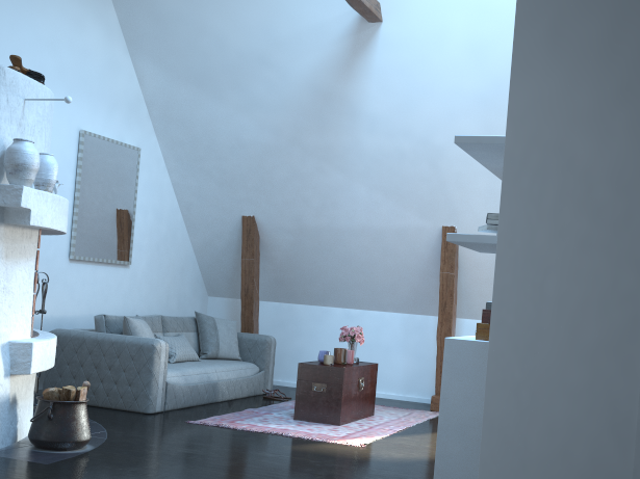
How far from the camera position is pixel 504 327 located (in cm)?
274

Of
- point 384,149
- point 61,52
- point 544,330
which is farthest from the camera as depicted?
point 384,149

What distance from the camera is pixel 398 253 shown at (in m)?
9.59

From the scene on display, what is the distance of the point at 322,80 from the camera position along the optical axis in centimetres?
867

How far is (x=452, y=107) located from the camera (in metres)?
8.37

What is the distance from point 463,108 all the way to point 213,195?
302cm

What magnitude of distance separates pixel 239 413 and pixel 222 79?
325 centimetres

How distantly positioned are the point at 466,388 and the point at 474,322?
199 inches

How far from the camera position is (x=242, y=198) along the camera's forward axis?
9.87m

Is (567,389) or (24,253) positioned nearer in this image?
(567,389)

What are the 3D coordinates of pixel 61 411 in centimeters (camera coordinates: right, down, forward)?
(-160, 107, 571)

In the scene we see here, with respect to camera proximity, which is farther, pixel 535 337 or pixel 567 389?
pixel 535 337

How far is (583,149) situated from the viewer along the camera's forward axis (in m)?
2.49

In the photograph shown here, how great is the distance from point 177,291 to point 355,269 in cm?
202

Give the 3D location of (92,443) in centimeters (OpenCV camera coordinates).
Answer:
(-150, 134, 606)

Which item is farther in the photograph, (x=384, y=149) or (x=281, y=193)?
(x=281, y=193)

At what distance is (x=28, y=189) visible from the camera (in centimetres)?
558

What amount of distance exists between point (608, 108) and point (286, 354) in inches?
330

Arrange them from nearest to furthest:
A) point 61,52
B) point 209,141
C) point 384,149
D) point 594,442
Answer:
1. point 594,442
2. point 61,52
3. point 384,149
4. point 209,141

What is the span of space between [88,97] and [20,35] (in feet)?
3.33

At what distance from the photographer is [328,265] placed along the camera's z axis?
32.9ft

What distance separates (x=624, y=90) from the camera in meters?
2.37

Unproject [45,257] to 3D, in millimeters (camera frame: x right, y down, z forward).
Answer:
(-2413, 159, 8198)
